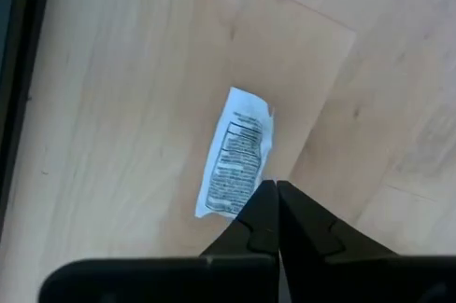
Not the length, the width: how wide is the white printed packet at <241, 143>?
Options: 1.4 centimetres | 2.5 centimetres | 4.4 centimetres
2.5 centimetres
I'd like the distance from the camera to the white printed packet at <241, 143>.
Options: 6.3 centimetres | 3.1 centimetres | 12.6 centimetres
12.6 centimetres
